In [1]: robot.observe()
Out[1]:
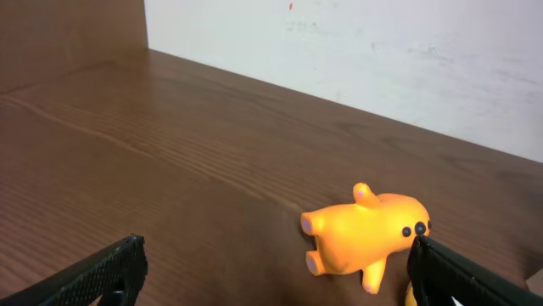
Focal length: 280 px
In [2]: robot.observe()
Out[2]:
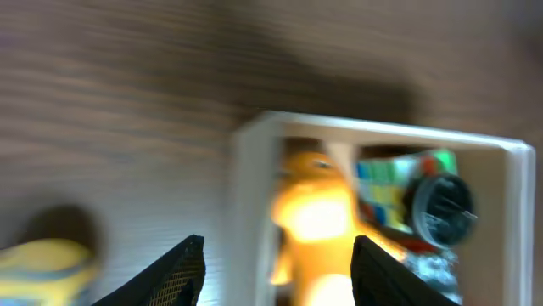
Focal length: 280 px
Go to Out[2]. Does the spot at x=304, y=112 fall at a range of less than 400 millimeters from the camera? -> Yes.
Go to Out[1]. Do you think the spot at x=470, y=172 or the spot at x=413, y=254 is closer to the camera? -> Between the spot at x=470, y=172 and the spot at x=413, y=254, the one that comes first in depth is the spot at x=413, y=254.
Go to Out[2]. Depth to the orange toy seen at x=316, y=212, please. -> From where the picture was taken, the orange toy seen at x=316, y=212 is about 179 millimeters away.
